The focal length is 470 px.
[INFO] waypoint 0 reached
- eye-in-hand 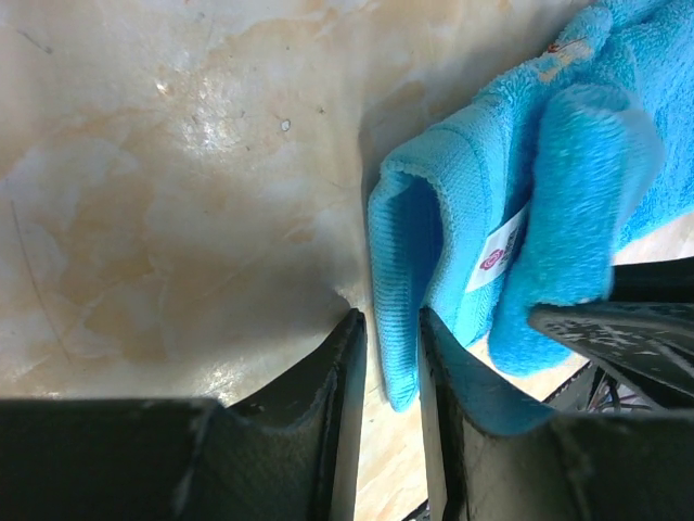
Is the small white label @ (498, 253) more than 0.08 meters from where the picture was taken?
yes
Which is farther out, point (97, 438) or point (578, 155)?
point (578, 155)
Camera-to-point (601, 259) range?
0.126 meters
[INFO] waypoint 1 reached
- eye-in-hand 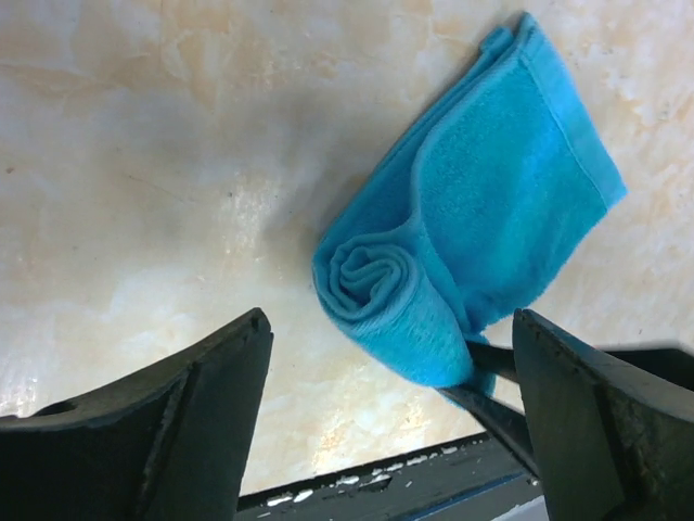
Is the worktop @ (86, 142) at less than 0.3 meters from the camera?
yes
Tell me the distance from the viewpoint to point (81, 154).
0.146 meters
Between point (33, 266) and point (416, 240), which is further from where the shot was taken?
point (416, 240)
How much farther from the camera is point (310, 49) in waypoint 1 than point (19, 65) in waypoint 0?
0.092 meters
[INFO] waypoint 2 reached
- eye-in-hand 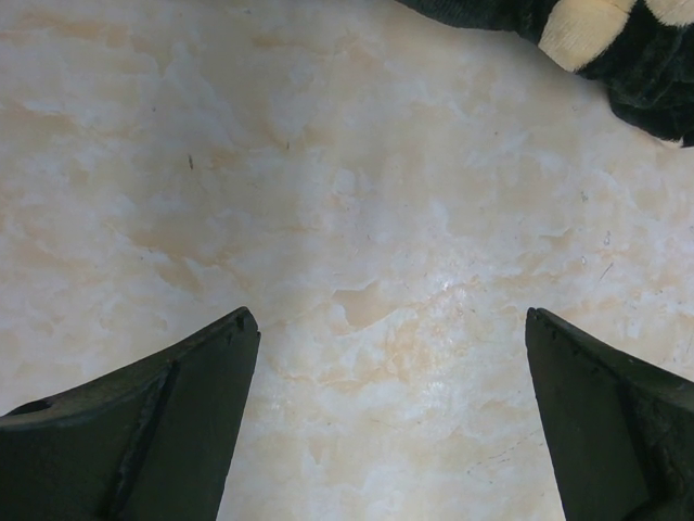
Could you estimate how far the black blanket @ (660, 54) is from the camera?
0.231 meters
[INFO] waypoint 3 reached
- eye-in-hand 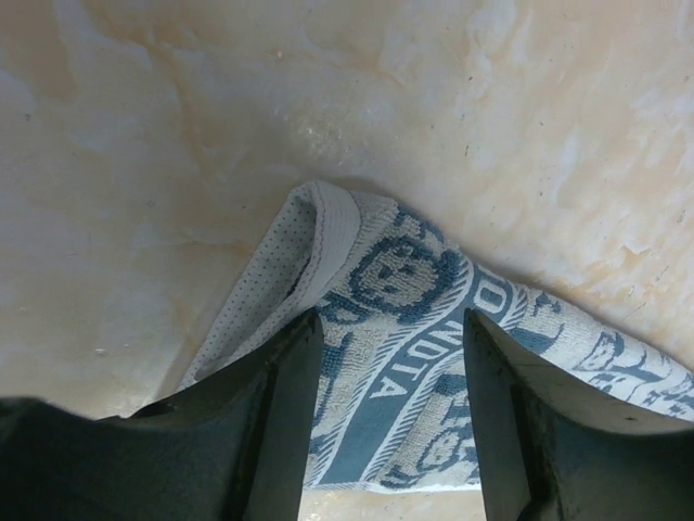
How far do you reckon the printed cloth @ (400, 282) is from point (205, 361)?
0.062 meters
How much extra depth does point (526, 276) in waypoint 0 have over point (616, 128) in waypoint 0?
0.032 meters
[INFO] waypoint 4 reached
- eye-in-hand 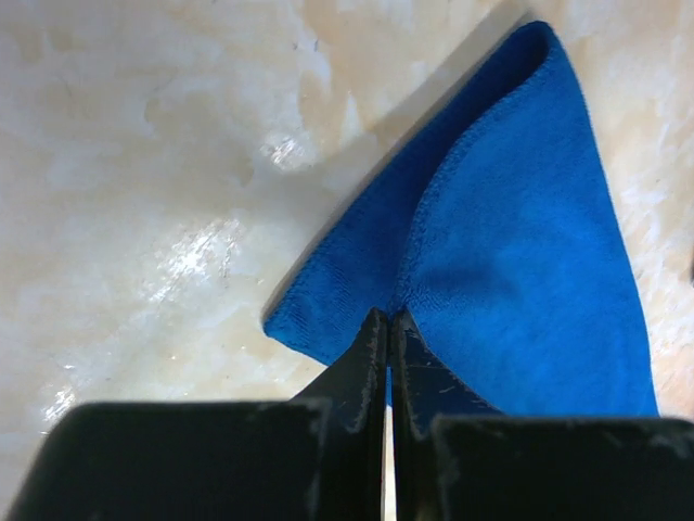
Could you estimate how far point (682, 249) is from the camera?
0.326 meters
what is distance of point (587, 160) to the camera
0.216 meters
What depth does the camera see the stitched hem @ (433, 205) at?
0.183 meters
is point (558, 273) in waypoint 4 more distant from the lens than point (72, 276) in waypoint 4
yes
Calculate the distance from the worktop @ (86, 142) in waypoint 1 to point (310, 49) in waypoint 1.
0.077 meters
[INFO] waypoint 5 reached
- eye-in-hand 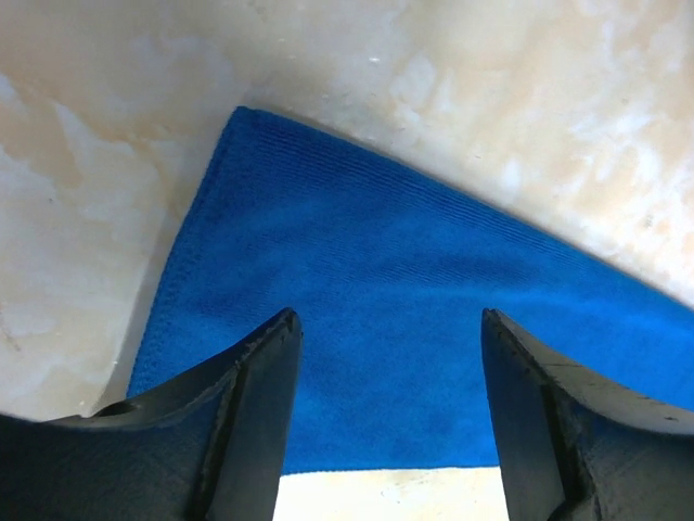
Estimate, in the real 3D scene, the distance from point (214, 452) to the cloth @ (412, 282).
0.129 meters
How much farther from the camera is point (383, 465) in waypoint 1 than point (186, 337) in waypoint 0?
0.197 meters
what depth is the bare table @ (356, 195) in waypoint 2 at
0.295 meters
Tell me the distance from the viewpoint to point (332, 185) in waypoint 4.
0.166 meters
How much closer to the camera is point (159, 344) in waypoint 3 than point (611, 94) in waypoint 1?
0.121 meters
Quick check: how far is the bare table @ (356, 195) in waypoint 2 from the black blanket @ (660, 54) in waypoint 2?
0.184 meters
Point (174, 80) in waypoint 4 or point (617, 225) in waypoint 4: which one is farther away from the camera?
point (617, 225) in waypoint 4
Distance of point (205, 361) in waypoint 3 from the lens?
0.139 meters
